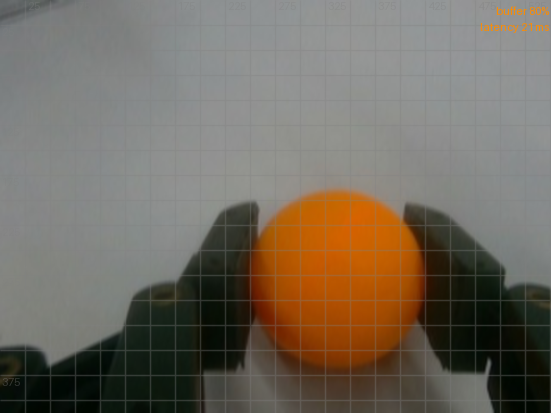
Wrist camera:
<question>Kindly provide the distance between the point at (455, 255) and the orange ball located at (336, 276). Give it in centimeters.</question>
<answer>Around 2.4 centimeters.</answer>
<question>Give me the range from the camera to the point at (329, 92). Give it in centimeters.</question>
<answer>Around 14.9 centimeters.</answer>
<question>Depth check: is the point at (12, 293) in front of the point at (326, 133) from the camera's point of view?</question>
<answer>Yes.</answer>
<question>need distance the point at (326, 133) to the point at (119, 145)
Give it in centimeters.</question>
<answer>Around 7.6 centimeters.</answer>
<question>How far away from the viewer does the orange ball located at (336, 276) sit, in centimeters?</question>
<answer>Around 6.6 centimeters.</answer>
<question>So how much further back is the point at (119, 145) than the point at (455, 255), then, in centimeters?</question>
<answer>Around 7.1 centimeters.</answer>
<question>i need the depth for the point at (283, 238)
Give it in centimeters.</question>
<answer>Around 7.4 centimeters.</answer>
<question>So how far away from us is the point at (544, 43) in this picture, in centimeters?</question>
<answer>Around 15.9 centimeters.</answer>
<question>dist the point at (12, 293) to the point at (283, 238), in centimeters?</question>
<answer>Around 9.1 centimeters.</answer>
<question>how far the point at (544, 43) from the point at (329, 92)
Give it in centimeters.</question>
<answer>Around 10.2 centimeters.</answer>
